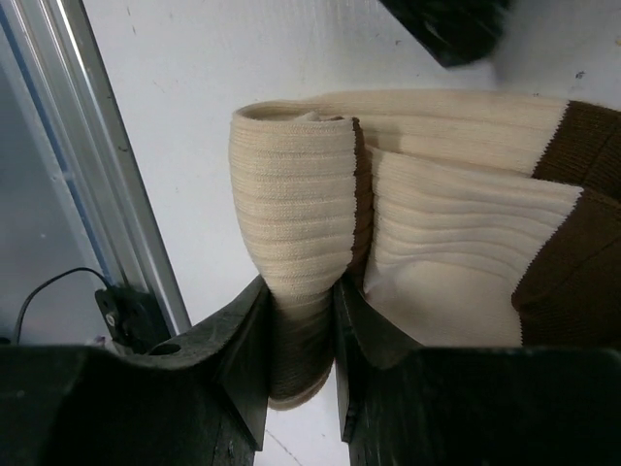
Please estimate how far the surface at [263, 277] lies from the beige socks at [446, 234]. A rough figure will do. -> The distance separating the surface at [263, 277] and the beige socks at [446, 234] is roughly 2 in.
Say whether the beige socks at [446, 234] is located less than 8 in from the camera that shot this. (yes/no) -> yes
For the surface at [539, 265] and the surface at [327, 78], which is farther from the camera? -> Of the surface at [539, 265] and the surface at [327, 78], the one sitting further away is the surface at [327, 78].
